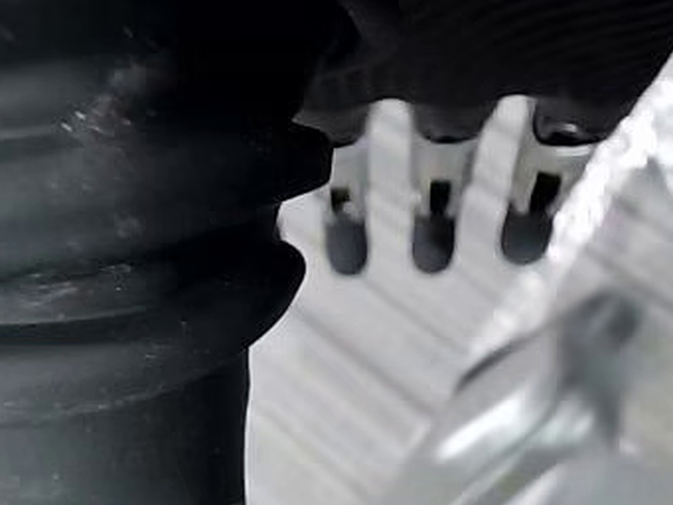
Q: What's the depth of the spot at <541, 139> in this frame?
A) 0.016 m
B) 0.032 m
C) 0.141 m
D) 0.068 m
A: C
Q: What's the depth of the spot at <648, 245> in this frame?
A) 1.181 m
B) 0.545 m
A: B
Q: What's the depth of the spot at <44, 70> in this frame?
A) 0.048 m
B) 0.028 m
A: A
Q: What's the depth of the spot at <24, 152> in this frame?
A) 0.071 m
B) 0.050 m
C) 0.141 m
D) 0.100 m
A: B
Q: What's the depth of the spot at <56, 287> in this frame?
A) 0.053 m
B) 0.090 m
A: A
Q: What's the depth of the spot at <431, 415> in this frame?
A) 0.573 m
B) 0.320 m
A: A
